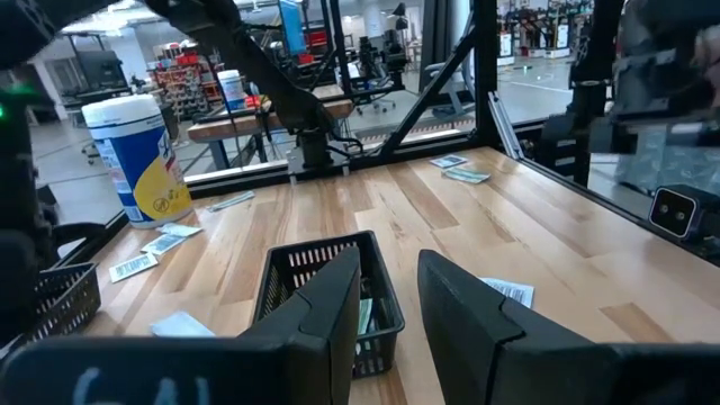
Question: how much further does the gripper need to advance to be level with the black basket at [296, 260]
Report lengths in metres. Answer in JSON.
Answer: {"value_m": 0.246}

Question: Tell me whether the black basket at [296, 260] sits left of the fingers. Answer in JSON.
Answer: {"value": true}

